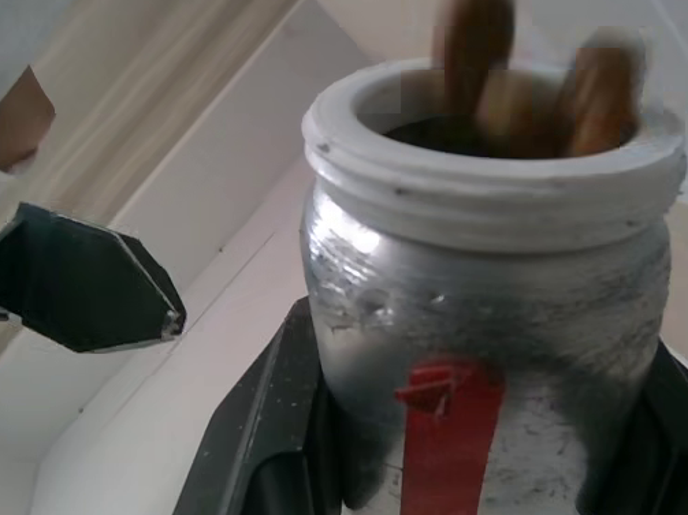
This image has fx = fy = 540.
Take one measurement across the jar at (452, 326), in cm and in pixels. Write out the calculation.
True size ≈ 4.0 cm
Edges: (313, 310), (654, 350)
Size in pixels = √((654 - 313)² + (350 - 310)²) = 343 px
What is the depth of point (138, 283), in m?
0.132
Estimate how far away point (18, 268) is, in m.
0.145
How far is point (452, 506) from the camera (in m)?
0.066
